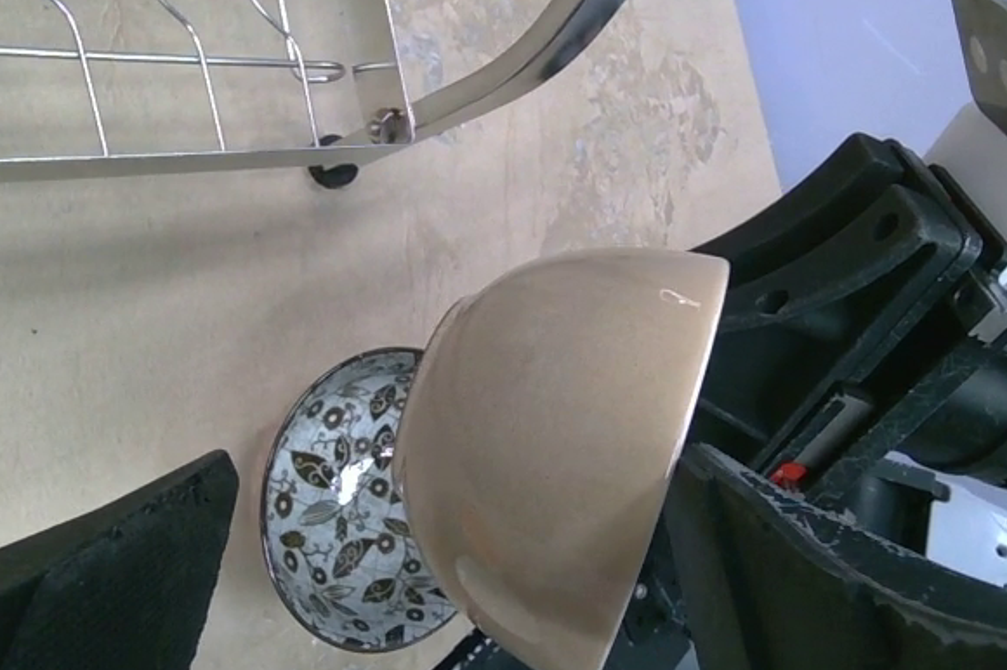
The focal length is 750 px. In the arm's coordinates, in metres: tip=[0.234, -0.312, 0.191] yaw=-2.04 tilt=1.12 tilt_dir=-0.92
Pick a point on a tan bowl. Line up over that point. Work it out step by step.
Tan bowl: pixel (558, 375)
Spot straight below the gripper: (150, 440)
Error right in the image ~ 0.017 m
Error up in the image ~ 0.018 m
Image right, in the arm's axes = (cos(yaw), sin(yaw)) = (cos(-2.04), sin(-2.04)) = (-0.452, -0.892)
Image up, in the arm's axes = (-sin(yaw), cos(yaw)) = (0.892, -0.452)
Move = error right * image right + error up * image up = 0.017 * (-0.452, -0.892) + 0.018 * (0.892, -0.452) = (0.008, -0.023) m
New position = tip + move = (0.234, -0.312) + (0.008, -0.023) = (0.242, -0.335) m
Length of the move = sqrt(0.008**2 + (-0.023)**2) = 0.024 m
Lined up to begin with (within 0.02 m)? 0.024 >= 0.02, so no
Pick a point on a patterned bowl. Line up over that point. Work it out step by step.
Patterned bowl: pixel (358, 592)
Spot straight below the gripper: (150, 440)
Error right in the image ~ 0.078 m
Error up in the image ~ -0.063 m
Image right, in the arm's axes = (cos(yaw), sin(yaw)) = (cos(-2.04), sin(-2.04)) = (-0.452, -0.892)
Image up, in the arm's axes = (-sin(yaw), cos(yaw)) = (0.892, -0.452)
Move = error right * image right + error up * image up = 0.078 * (-0.452, -0.892) + (-0.063) * (0.892, -0.452) = (-0.091, -0.041) m
New position = tip + move = (0.234, -0.312) + (-0.091, -0.041) = (0.143, -0.353) m
Length of the move = sqrt((-0.091)**2 + (-0.041)**2) = 0.100 m
Lined up to begin with (within 0.02 m)? 0.100 >= 0.02, so no
